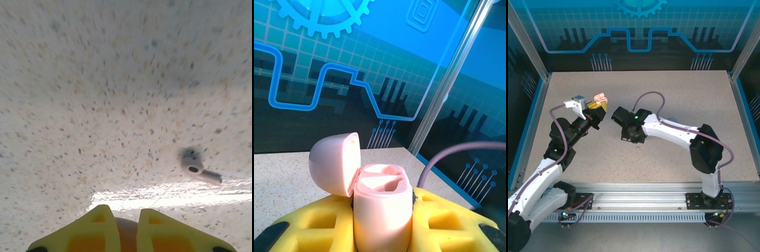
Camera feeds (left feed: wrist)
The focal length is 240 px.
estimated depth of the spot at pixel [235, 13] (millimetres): 149
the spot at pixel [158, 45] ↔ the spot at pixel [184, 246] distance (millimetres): 129
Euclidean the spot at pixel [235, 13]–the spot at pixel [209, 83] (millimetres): 45
